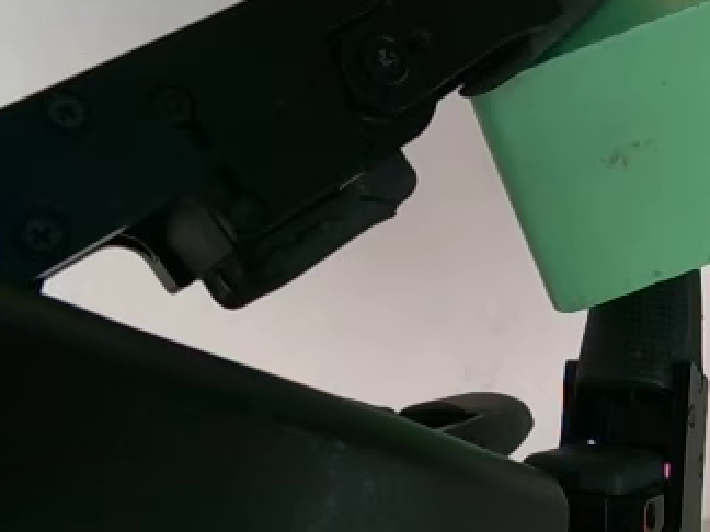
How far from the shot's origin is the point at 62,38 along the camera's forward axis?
30.8 centimetres

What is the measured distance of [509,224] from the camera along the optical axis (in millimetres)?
396

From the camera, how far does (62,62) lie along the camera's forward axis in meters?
0.315

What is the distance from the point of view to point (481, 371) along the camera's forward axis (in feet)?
1.570

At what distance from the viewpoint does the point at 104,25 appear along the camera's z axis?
30.7 centimetres

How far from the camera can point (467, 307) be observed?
0.438m

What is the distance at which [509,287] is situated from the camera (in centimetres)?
42.9

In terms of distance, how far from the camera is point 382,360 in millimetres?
462

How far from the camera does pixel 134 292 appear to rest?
407 millimetres

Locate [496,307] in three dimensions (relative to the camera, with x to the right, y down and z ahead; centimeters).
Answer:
(7.3, 2.2, 44.0)

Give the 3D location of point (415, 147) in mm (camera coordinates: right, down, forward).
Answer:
(26, -49, 358)
